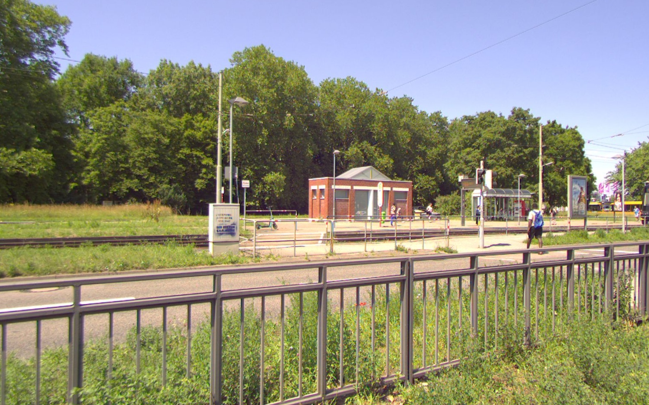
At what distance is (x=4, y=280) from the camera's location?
27.9 ft

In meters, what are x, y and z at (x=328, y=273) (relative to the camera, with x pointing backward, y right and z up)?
(-9.69, 0.08, -1.54)

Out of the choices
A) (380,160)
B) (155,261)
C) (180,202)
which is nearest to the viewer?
(155,261)

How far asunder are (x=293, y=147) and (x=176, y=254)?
4928 cm

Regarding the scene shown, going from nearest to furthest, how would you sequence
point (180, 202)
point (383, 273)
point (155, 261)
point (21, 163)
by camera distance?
point (383, 273)
point (155, 261)
point (21, 163)
point (180, 202)

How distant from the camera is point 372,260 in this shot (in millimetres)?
12488

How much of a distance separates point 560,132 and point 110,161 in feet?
220

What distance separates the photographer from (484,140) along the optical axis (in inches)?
2381

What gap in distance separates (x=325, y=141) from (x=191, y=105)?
20446 millimetres

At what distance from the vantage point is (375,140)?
78.1 m

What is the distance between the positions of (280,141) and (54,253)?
153 feet

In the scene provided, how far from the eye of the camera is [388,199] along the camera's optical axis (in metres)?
35.7

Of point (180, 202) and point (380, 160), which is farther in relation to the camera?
point (380, 160)

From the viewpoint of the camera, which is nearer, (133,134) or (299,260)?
(299,260)

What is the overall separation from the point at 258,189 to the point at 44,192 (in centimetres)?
2303

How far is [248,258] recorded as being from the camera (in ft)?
37.1

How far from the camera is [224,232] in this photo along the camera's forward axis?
11426 millimetres

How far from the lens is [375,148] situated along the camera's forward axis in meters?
71.1

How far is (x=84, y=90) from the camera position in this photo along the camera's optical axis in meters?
59.5

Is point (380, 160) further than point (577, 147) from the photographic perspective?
No

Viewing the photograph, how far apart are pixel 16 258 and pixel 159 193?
39380 millimetres

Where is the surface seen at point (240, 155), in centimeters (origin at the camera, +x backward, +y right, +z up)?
(-6047, -1191, 647)

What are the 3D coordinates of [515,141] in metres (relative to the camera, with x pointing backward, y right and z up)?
(-59.75, 26.59, 8.23)
